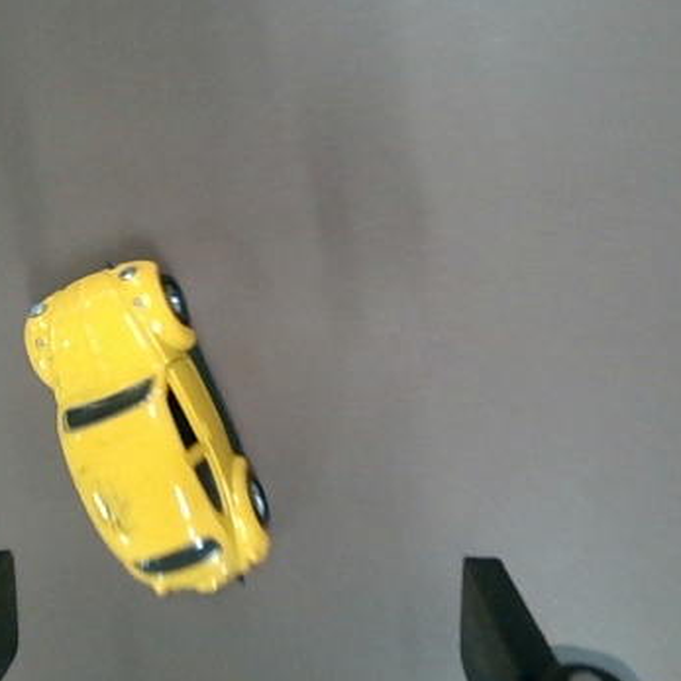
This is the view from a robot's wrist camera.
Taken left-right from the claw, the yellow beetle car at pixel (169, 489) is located 24 millimeters left.
